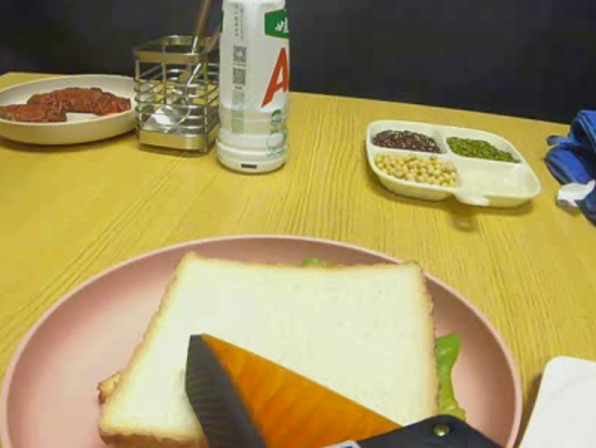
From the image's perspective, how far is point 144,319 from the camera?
21.4 centimetres

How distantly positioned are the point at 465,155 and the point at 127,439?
0.385 m

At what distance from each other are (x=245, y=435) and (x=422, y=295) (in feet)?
0.379

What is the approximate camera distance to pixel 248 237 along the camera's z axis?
0.249 m

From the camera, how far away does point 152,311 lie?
0.716 ft

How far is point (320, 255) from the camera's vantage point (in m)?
0.254

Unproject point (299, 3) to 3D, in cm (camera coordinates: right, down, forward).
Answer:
(2.6, -34.2, 61.5)

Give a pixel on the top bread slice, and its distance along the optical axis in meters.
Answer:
(287,340), 0.176 meters

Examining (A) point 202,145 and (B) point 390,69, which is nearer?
(A) point 202,145

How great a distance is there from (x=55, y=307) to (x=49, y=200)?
17.1 cm

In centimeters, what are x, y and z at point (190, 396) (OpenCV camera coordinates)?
(-2.9, 6.6, 14.7)

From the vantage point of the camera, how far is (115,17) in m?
0.616

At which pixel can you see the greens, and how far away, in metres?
(446, 360), 0.202 metres

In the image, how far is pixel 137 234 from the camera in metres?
0.300

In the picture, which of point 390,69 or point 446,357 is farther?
point 390,69

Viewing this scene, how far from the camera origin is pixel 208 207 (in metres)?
0.343

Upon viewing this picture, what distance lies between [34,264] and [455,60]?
0.638 meters

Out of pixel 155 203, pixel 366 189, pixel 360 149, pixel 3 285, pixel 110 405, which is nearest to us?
pixel 110 405

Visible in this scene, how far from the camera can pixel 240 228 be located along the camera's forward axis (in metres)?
0.323
